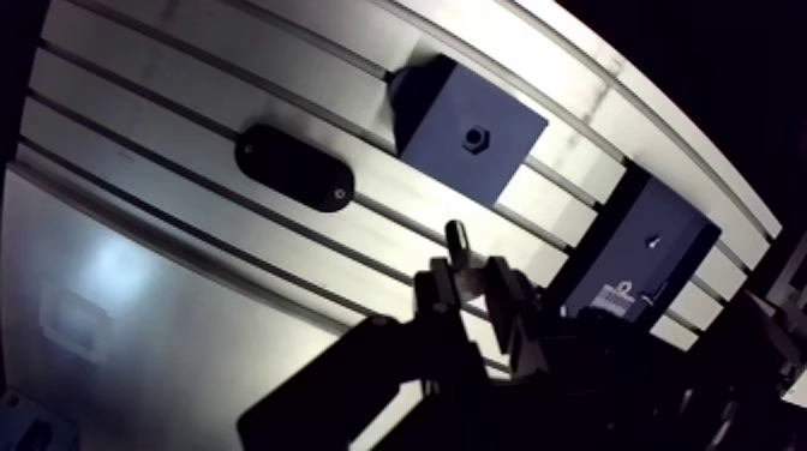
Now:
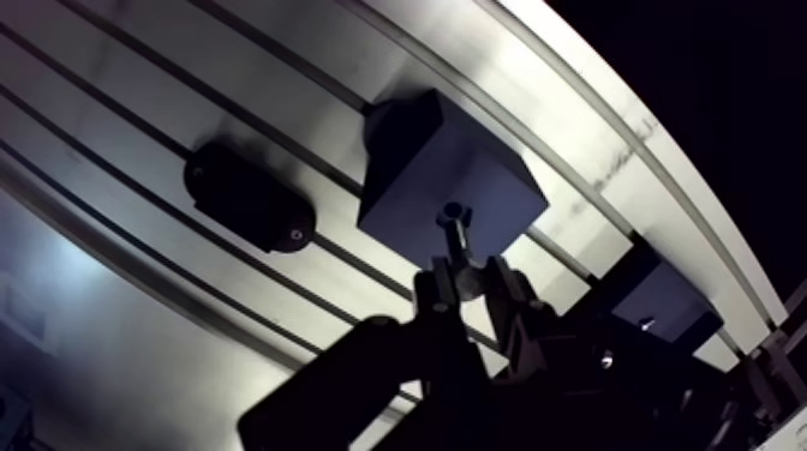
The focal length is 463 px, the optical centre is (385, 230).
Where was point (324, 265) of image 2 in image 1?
[366, 222]
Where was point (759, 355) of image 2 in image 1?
[775, 314]
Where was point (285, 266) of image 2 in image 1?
[329, 228]
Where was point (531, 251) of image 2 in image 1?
[541, 185]
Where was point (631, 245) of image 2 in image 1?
[624, 170]
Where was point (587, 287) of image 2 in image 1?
[595, 213]
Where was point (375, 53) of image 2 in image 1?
[391, 31]
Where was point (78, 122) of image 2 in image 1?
[130, 122]
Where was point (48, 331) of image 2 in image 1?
[97, 340]
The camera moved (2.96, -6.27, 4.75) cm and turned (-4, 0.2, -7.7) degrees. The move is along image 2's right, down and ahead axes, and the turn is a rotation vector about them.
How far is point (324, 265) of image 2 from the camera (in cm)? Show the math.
Match in image 1: (366, 222)
Lens distortion: small
Without the rotation = (366, 222) rotated by (4, -0.2, 7.7) degrees = (368, 187)
Parallax in y = 187 − 265 = -78 px
Pixels from centre = 187 − 230 = -43 px
Depth = (focal length × move down − pixels from centre × move ahead) ÷ parallax = (463 × (-6.27) − (-43) × 4.75) ÷ (-78) = (-2903.01 − (-204.25)) ÷ (-78) = -2698.76 ÷ (-78) = 34.6 cm
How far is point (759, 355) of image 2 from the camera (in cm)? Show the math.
Match in image 1: (775, 314)
Lens distortion: too large to triangulate
Estimated depth ≈ 176.5 cm
